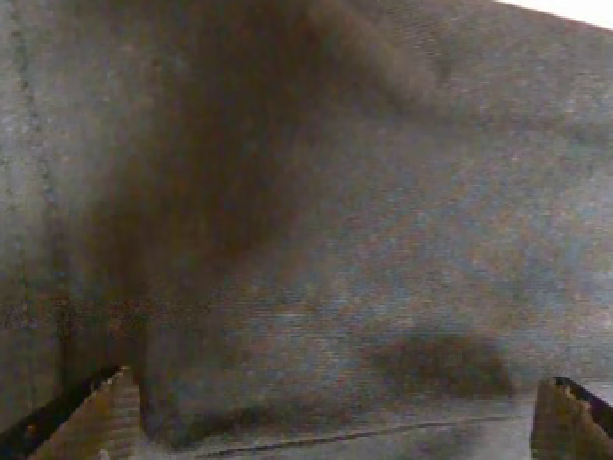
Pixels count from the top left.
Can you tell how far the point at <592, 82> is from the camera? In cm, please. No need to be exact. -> Its depth is about 11 centimeters.
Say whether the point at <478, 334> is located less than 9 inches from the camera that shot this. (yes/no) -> Yes.
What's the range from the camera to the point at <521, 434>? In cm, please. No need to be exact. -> I'd say 13 centimeters.
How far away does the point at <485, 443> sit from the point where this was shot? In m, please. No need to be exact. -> Roughly 0.13 meters from the viewpoint.
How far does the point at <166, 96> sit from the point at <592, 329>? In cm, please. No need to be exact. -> Around 10 centimeters, point to point.
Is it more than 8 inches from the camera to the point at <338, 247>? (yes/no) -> No.
